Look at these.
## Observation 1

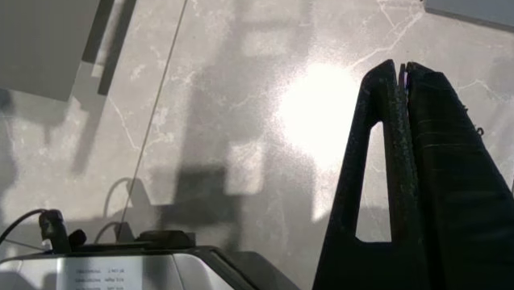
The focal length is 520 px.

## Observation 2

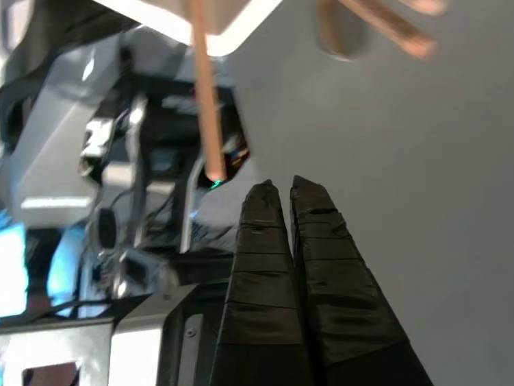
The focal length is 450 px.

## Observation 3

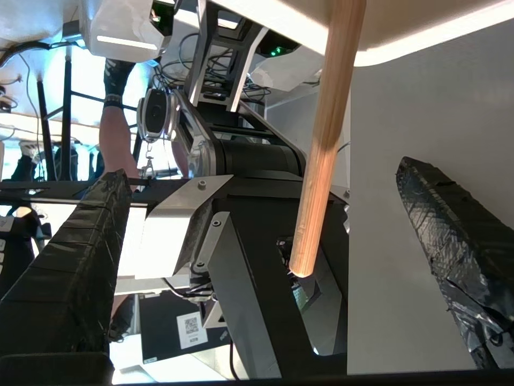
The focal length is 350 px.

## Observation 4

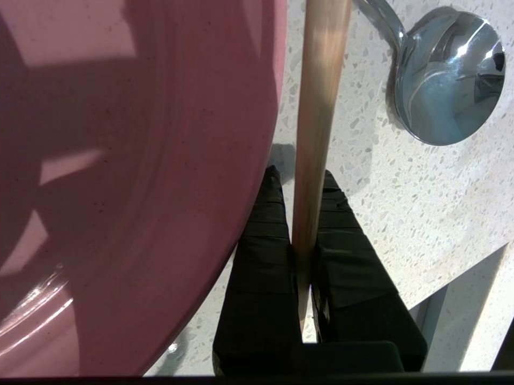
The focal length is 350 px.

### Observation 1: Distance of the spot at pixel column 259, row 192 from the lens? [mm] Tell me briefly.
The depth is 874 millimetres.

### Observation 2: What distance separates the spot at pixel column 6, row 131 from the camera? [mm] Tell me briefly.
Roughly 761 millimetres.

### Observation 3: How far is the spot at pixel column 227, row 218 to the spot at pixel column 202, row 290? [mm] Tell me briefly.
Close to 189 millimetres.

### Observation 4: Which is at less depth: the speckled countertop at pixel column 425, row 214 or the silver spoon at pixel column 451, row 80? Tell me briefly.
That would be the silver spoon.

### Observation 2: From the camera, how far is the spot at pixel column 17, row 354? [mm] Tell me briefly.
Somewhere near 412 millimetres.

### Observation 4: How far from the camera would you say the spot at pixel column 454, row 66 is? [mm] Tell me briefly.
Roughly 146 millimetres.

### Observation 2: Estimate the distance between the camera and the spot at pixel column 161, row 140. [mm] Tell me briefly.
About 873 millimetres.

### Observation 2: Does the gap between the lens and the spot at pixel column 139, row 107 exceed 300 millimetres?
yes

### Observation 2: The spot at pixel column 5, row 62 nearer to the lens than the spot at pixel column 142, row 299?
no

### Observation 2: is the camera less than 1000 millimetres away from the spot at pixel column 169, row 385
yes

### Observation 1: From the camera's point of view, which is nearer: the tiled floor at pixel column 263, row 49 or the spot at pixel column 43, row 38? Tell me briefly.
The spot at pixel column 43, row 38 sits closer.

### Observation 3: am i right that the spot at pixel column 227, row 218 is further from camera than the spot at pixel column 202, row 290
no

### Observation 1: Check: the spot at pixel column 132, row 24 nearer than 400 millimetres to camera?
no

